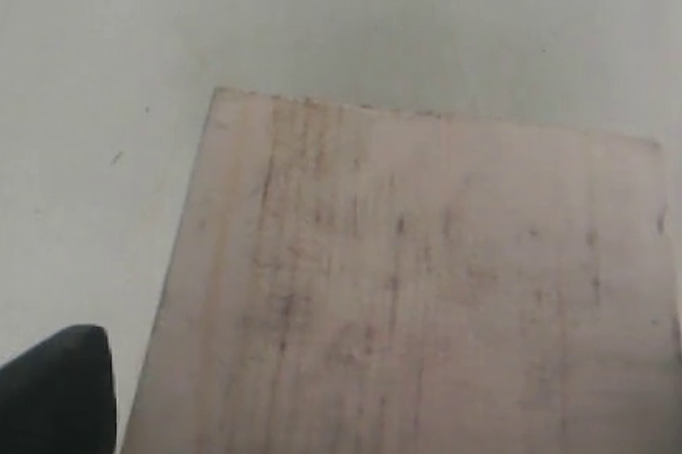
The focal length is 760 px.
> I need the approach-axis distance from the fingertips to the biggest cube at (429, 247). I need it in mm. Number only.
8
> Give me the in-plane correction for aiming the gripper at the biggest cube at (429, 247). I need it in mm. Number only. Use signs: + is right and down.
(2, -19)
